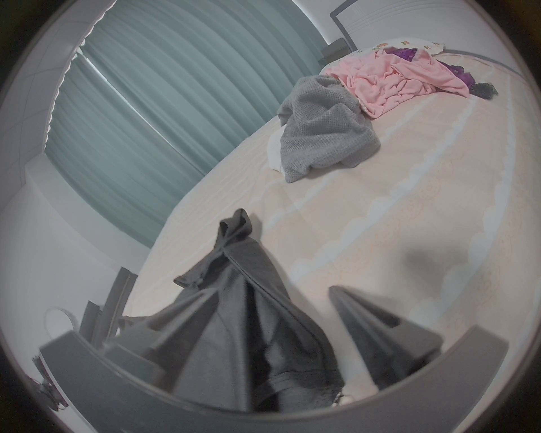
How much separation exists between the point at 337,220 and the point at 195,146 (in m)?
1.477

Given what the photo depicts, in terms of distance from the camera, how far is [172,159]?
124.4 cm

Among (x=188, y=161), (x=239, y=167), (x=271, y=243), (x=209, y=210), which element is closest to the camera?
(x=271, y=243)

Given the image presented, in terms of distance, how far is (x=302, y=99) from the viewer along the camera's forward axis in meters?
0.156

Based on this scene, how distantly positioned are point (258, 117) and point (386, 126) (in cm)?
127.1

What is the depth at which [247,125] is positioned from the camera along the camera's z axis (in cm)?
117.0

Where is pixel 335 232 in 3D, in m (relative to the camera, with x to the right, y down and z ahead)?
(0.055, 0.013, 0.117)

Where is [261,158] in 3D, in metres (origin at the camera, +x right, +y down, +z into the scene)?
(-0.022, -0.156, 0.374)

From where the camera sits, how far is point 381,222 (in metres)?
0.095

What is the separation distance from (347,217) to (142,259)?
8.672ft

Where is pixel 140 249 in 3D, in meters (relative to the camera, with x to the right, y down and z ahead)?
(-1.992, 0.501, 1.745)

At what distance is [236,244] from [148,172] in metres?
1.781

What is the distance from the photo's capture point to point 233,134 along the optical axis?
47.29 inches

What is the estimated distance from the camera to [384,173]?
0.117 metres

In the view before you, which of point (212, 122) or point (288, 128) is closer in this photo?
point (288, 128)

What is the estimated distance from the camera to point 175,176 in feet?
4.479

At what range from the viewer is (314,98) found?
15.2 centimetres

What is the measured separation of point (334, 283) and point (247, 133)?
140.6cm

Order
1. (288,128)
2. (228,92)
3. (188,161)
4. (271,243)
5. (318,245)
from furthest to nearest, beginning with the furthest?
(188,161), (228,92), (288,128), (271,243), (318,245)

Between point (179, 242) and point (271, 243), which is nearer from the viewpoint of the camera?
point (271, 243)

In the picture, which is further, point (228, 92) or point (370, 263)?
point (228, 92)

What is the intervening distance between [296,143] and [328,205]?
0.342ft

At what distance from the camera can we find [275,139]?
0.844 feet
